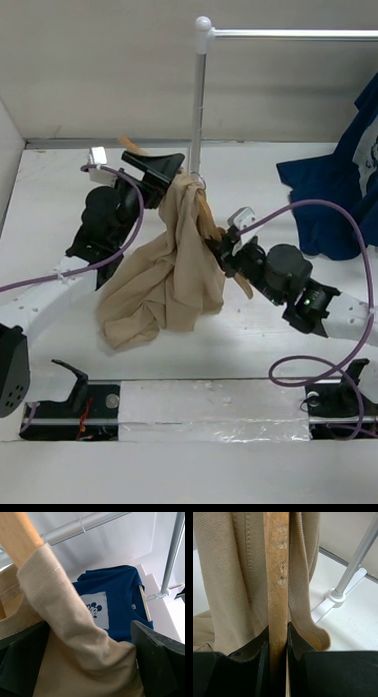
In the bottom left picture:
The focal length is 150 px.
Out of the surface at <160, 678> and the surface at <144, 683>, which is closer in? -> Going with the surface at <160, 678>.
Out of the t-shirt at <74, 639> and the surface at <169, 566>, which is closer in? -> Going with the t-shirt at <74, 639>.
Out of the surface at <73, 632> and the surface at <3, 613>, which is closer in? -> Going with the surface at <73, 632>.
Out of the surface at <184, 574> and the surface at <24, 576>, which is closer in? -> Going with the surface at <24, 576>.
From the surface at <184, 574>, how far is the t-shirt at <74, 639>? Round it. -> roughly 56 inches
